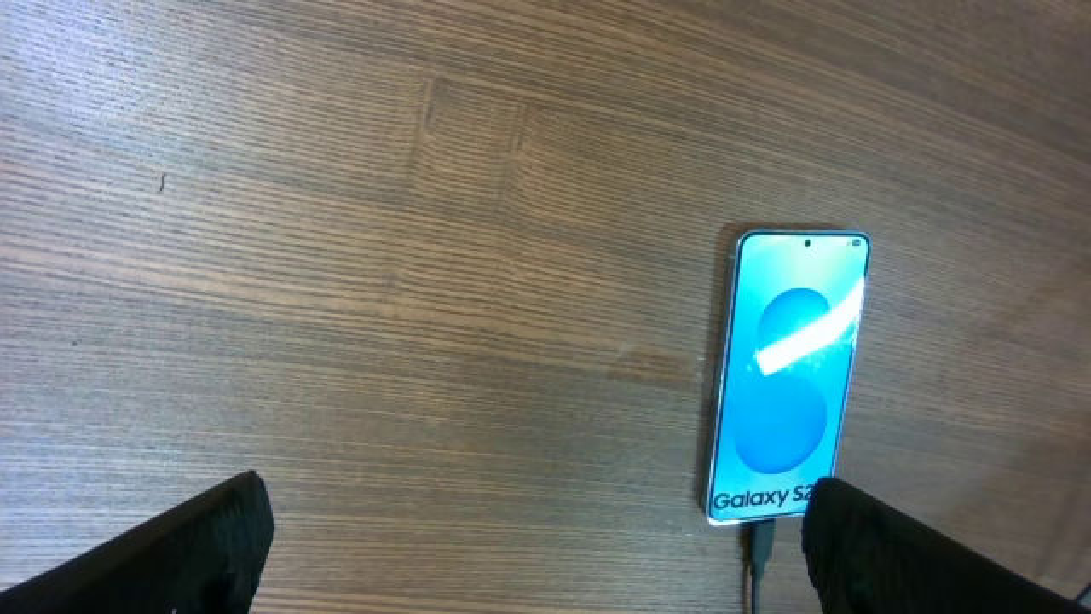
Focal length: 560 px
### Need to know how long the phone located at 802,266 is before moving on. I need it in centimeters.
14.3

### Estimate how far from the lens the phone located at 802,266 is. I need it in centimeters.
25.1

